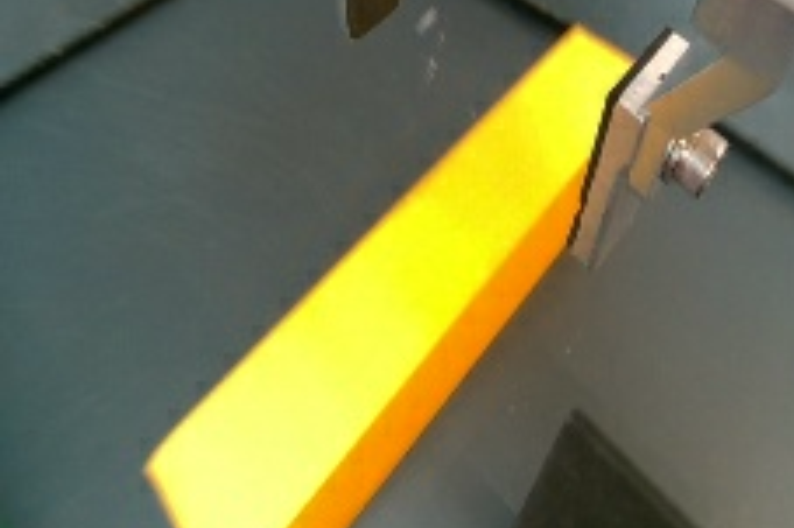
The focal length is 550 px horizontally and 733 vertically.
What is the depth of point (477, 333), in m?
0.186
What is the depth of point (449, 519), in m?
0.172
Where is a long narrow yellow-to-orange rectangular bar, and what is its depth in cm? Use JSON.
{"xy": [267, 477], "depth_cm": 14.1}
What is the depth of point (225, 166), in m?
0.243
